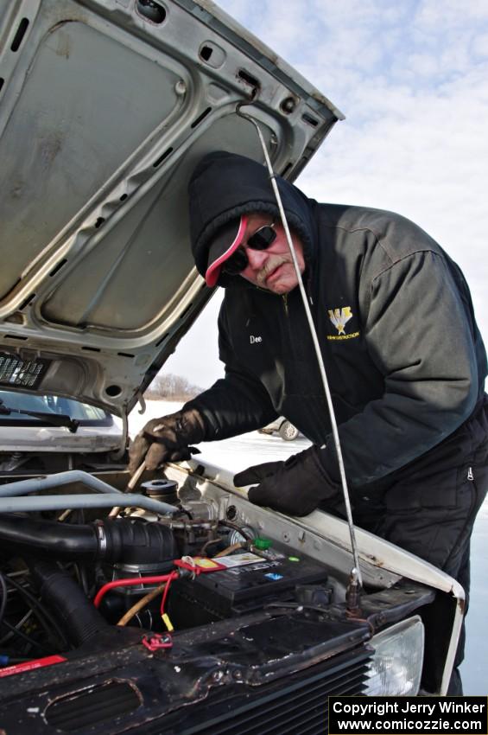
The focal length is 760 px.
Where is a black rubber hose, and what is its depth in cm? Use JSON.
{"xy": [67, 603], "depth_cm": 109.2}
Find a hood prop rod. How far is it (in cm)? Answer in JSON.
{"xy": [315, 346], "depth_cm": 116.8}
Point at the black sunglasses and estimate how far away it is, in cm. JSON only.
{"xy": [252, 243], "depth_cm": 137.1}
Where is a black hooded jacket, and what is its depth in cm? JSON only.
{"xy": [355, 320], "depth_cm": 140.1}
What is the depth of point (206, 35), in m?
1.188
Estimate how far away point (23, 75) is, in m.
1.139
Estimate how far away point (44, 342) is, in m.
1.520
